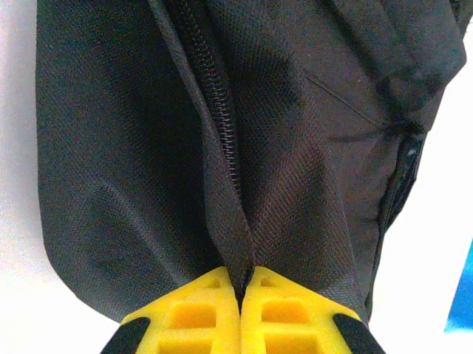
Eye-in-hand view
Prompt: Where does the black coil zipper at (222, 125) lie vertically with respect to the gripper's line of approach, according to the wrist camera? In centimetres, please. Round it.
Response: 4 centimetres up

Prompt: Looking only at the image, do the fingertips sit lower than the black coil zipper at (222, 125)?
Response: yes

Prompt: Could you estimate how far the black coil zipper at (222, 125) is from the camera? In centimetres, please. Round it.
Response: about 10 centimetres

